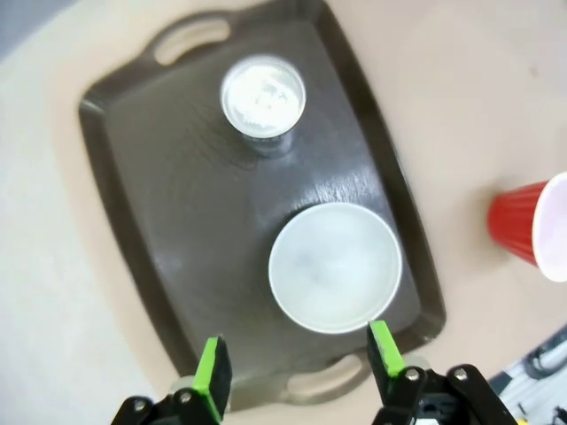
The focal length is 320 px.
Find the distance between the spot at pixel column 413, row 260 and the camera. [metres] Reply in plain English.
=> The spot at pixel column 413, row 260 has a depth from the camera of 0.309 metres.
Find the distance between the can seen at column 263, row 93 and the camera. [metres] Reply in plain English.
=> The can seen at column 263, row 93 has a depth from the camera of 0.186 metres.
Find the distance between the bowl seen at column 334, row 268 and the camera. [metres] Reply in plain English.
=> The bowl seen at column 334, row 268 has a depth from the camera of 0.311 metres.
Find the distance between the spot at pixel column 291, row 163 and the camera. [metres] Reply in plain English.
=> The spot at pixel column 291, row 163 has a depth from the camera of 0.307 metres.
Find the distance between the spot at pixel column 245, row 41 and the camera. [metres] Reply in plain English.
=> The spot at pixel column 245, row 41 has a depth from the camera of 0.295 metres.
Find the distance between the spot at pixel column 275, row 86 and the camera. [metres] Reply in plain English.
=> The spot at pixel column 275, row 86 has a depth from the camera of 0.186 metres.
